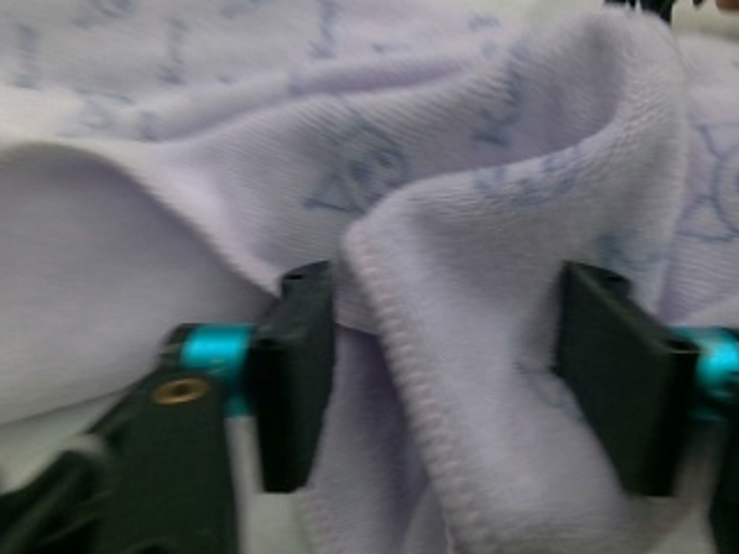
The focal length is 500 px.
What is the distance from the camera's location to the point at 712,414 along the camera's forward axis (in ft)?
0.266

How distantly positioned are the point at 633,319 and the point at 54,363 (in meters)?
0.168

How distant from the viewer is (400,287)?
0.130 metres

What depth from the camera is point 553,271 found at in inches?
5.58

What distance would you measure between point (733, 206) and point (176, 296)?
0.562 feet

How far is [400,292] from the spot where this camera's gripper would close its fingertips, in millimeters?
19

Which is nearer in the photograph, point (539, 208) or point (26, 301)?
point (539, 208)

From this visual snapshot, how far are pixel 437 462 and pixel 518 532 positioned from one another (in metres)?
0.021

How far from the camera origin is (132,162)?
160mm

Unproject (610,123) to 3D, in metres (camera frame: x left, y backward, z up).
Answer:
(-0.068, -0.137, 0.043)

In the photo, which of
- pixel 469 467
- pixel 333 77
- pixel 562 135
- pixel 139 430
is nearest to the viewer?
pixel 139 430

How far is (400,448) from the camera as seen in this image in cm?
14.6

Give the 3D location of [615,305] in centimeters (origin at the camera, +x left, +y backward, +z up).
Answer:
(-4.9, -9.7, -0.6)

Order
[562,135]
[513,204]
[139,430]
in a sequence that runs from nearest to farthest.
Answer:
[139,430], [513,204], [562,135]

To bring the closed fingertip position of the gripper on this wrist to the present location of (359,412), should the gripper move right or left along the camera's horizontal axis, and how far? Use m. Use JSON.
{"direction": "left", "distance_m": 0.019}

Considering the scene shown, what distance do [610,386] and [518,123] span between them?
0.318 feet

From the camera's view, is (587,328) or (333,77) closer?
(587,328)

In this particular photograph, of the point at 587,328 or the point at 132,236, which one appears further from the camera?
the point at 132,236

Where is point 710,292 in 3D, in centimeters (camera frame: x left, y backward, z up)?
(-9.1, -12.8, -0.4)

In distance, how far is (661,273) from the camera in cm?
13.2

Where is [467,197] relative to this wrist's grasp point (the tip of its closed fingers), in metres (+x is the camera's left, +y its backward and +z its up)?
(-0.010, -0.020, 0.029)

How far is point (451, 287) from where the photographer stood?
0.140 meters

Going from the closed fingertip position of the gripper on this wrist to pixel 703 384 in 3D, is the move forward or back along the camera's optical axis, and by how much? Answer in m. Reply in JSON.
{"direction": "back", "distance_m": 0.031}

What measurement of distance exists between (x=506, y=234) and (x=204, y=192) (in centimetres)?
9.7

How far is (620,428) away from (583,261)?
6.0cm

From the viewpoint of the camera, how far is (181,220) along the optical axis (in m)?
0.156

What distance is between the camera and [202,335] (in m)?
0.095
